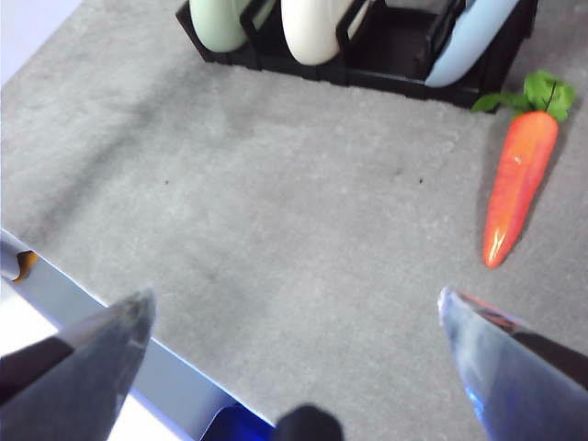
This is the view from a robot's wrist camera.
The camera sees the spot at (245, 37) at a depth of 0.514 m.
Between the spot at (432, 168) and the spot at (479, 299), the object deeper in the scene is the spot at (432, 168).
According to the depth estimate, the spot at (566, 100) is 0.363 m from the camera.
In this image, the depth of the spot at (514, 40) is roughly 0.386 m.
